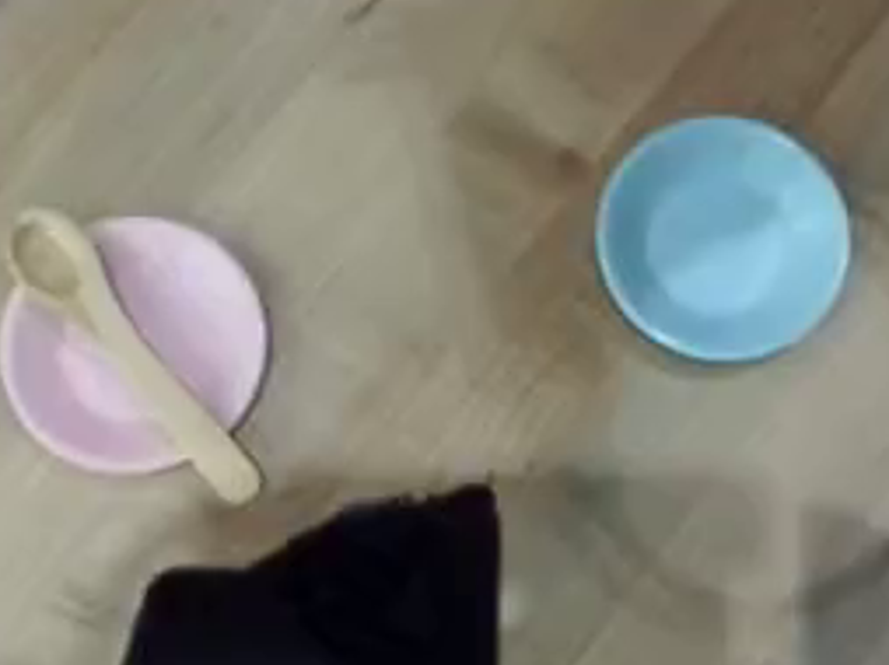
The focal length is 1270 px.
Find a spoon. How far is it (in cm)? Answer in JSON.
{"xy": [57, 260], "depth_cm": 38.3}
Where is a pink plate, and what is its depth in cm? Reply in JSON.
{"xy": [187, 295], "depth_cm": 39.1}
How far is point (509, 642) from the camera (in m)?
0.39
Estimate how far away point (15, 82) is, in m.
0.41
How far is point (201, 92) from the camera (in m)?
0.41
